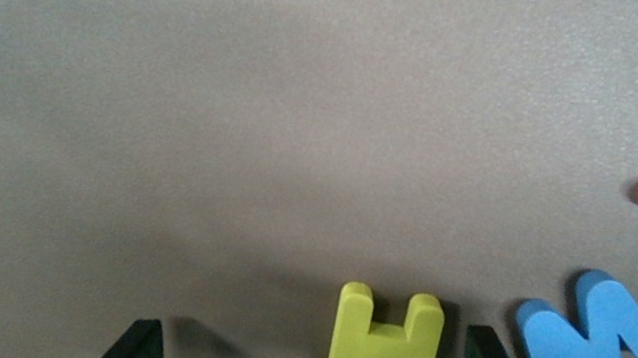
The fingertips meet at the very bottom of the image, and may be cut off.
### How far into the scene is the blue letter seen at (610, 312), counting from the camera, in cm?
14.4

### Shift the hand to face the blue letter seen at (610, 312): how much over and up or down, in cm?
8.5 to the right, 2.0 up

